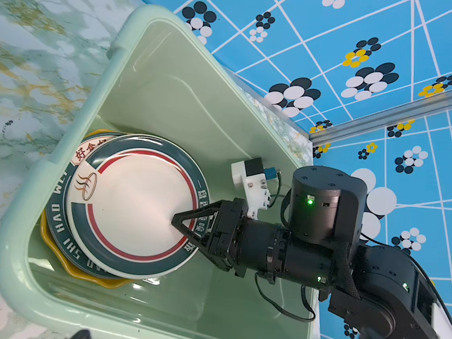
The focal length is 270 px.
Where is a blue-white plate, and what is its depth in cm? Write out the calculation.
Position in the image: (138, 180)
Opposite edges: (88, 156), (190, 257)
Size in pixels = √((190 - 88)² + (257 - 156)²) = 144 px
True size ≈ 17.9 cm
Distance = focal length × true size / size in pixels = 270 × 17.9 / 144 = 33.6 cm
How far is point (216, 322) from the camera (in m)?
0.449
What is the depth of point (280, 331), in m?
0.373
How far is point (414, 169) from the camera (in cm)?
75.4
